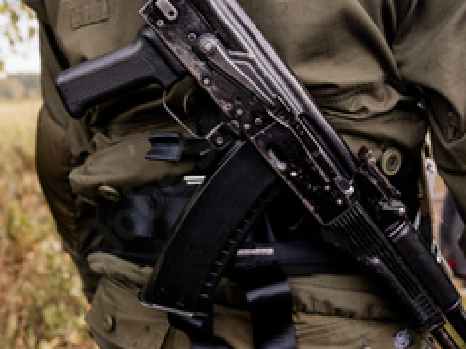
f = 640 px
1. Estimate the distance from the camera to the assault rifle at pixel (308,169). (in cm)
73.8 cm.
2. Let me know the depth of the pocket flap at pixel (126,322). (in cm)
80.0 cm.
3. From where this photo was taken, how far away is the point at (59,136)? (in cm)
102.8 cm.
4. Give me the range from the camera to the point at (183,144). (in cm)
74.5 cm.
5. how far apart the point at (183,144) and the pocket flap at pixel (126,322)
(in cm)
23.7 cm.
